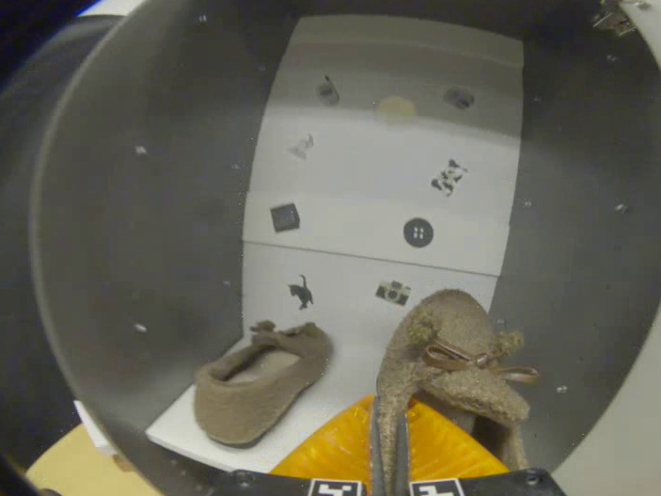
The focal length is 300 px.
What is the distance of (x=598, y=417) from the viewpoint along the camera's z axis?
0.098 m

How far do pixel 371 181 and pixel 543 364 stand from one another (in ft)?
0.992

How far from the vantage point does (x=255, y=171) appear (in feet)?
1.291

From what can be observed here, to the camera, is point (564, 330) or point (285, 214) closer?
point (564, 330)

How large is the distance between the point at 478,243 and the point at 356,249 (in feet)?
0.510

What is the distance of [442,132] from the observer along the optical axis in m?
0.346

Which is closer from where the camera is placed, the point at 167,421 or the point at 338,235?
the point at 167,421

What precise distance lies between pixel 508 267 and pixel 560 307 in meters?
0.143

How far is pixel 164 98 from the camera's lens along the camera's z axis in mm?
196

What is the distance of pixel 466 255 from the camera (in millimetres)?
356

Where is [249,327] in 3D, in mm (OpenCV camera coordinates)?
(-121, 127, 417)

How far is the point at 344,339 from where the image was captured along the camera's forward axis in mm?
395

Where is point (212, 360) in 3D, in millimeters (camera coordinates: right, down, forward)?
(-152, 151, 329)

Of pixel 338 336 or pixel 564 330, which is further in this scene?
pixel 338 336

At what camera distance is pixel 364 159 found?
368 millimetres

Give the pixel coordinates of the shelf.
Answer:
(336, 387)

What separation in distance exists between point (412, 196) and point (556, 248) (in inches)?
7.49

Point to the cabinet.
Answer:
[148, 217]

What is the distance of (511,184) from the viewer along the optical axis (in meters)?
0.336
